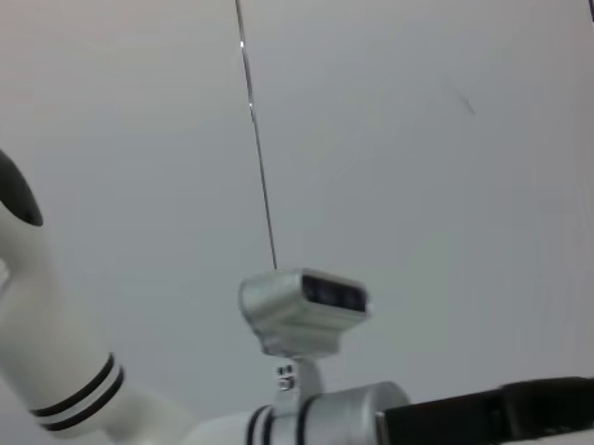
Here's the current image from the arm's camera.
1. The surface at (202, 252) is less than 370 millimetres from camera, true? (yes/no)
no
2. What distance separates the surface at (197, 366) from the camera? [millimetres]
790 millimetres
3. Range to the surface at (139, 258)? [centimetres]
79.4 centimetres
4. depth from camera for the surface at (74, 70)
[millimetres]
807 millimetres
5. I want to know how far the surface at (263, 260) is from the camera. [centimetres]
81.5 centimetres
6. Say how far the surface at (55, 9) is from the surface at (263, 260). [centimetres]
33.3 centimetres
